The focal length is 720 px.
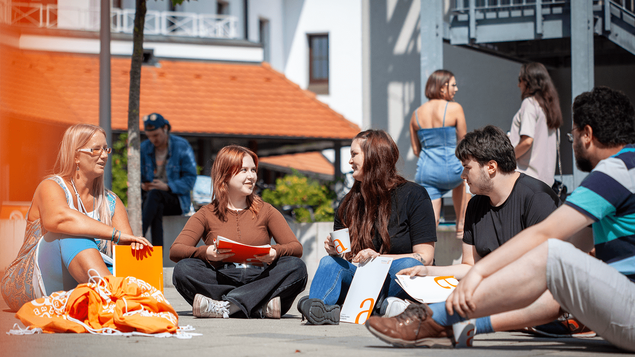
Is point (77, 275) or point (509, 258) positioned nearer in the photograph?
point (509, 258)

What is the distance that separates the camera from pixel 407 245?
15.9ft

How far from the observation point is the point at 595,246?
11.3 ft

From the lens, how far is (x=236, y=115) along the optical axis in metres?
15.2

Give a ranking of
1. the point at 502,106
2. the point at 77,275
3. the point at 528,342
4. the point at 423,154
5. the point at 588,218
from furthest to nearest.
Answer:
the point at 502,106, the point at 423,154, the point at 77,275, the point at 528,342, the point at 588,218

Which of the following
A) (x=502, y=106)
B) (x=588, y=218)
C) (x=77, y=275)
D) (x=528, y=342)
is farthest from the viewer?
(x=502, y=106)

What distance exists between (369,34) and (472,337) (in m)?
10.0

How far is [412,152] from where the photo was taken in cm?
1222

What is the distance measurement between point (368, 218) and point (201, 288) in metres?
1.27

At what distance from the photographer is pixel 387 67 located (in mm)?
12773

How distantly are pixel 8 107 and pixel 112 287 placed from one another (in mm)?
1352

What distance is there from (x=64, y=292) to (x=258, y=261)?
147 centimetres

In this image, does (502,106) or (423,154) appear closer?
(423,154)

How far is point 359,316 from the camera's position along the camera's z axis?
4.70 meters

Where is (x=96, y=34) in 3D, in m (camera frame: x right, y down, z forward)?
(-3.23, -2.11, 10.57)

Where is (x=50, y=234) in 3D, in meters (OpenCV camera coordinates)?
(-1.71, 0.36, 4.62)

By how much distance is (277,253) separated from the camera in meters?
5.08

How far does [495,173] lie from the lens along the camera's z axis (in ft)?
13.5

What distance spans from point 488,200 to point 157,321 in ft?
6.69

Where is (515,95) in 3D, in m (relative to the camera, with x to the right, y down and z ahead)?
(3.43, -1.44, 12.52)

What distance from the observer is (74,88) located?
14.3 metres

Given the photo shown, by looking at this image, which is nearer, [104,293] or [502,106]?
[104,293]

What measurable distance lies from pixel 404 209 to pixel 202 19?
18.6 meters
